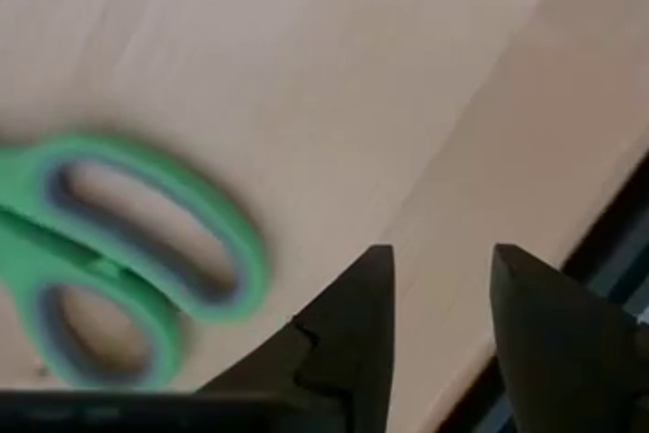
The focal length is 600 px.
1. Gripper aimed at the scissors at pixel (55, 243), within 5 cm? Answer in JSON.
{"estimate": false}
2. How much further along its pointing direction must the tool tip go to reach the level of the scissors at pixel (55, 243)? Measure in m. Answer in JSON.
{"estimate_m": 0.062}
